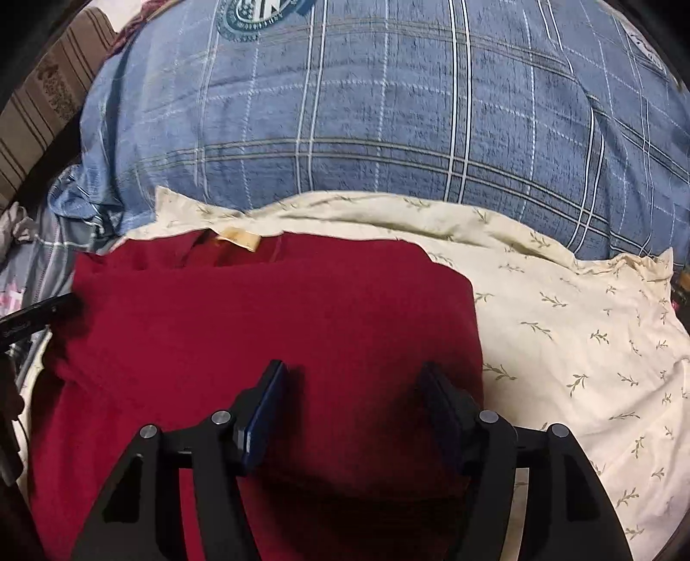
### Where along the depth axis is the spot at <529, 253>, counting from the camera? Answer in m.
0.228 m

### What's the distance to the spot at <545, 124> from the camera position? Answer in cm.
16.6 cm

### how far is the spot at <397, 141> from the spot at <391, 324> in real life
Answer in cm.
18.6 cm

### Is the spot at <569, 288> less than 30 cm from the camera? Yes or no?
yes

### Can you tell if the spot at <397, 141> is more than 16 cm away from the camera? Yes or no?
yes

